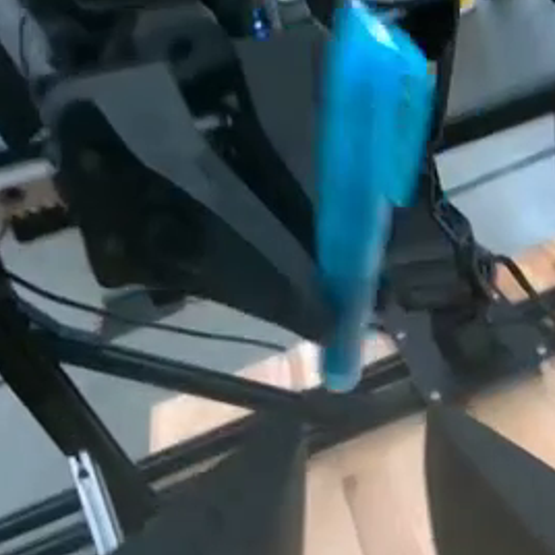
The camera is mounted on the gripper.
Operator: Not the length, the width: how wide is the blue marker located at (x=377, y=67)?
Robot: Approximately 0.6 inches.
Operator: Give the depth of the blue marker located at (x=377, y=67) relative to the camera.
Robot: Approximately 4.1 inches.
